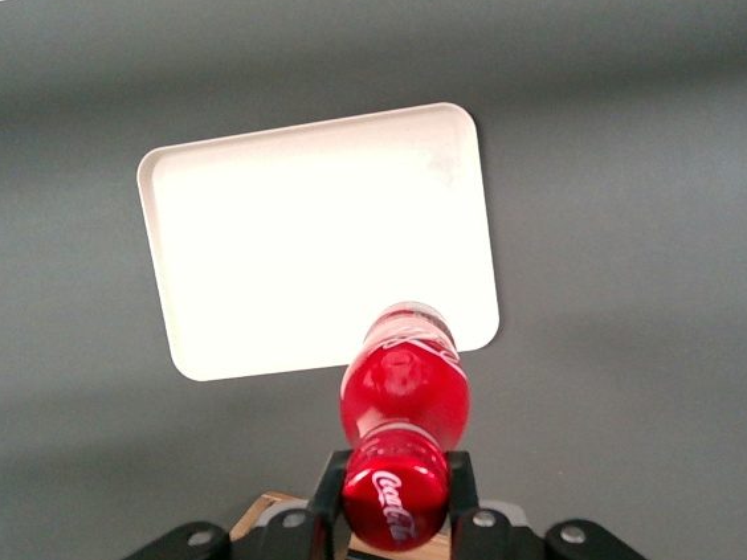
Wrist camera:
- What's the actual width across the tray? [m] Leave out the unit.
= 0.266
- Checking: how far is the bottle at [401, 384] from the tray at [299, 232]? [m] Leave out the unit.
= 0.423
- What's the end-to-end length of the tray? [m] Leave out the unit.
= 0.378
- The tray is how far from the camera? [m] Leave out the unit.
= 0.564
